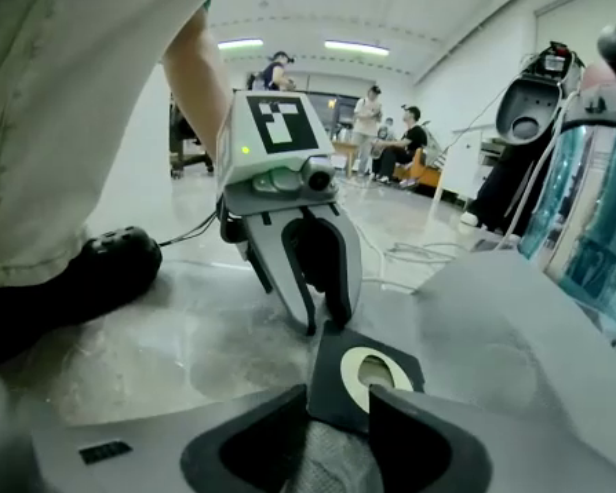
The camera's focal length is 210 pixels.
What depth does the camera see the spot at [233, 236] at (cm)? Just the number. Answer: 20
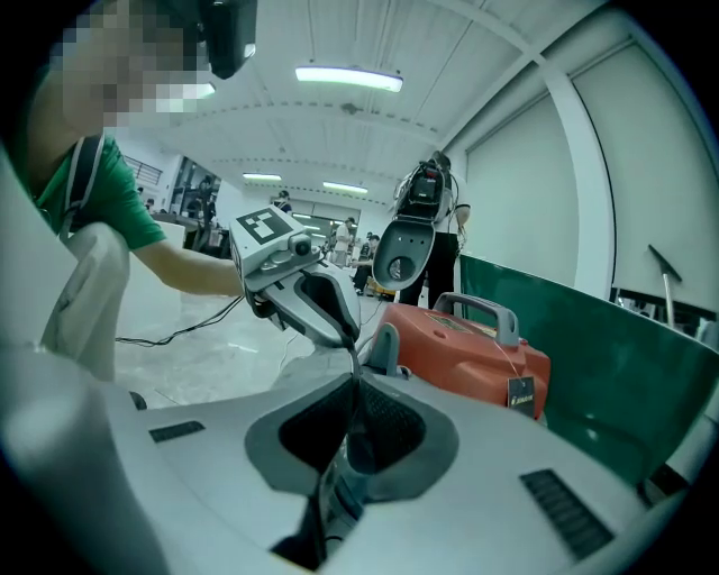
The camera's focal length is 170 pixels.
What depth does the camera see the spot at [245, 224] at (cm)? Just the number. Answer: 18
